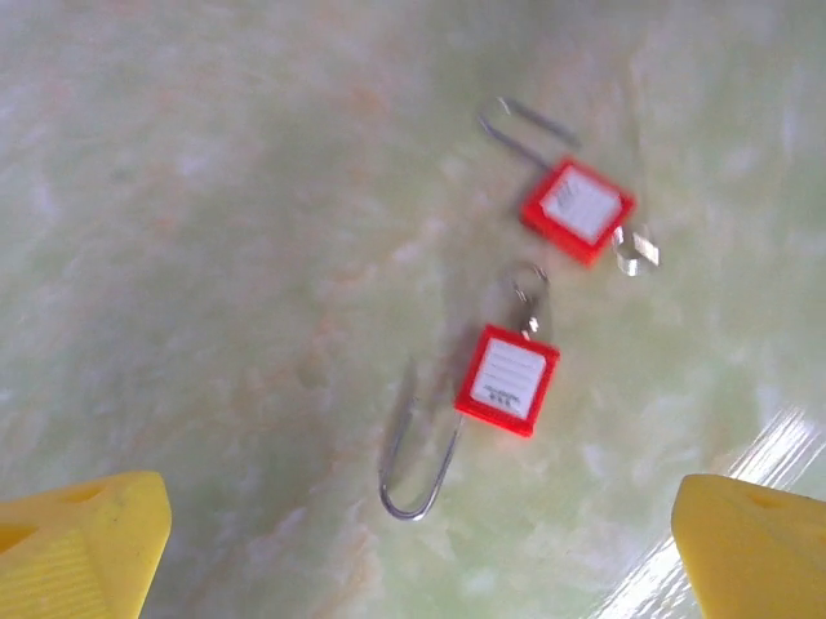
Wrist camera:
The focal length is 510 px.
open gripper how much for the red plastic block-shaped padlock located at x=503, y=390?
A gripper closing on the red plastic block-shaped padlock located at x=503, y=390 needs an opening of about 3.7 cm.
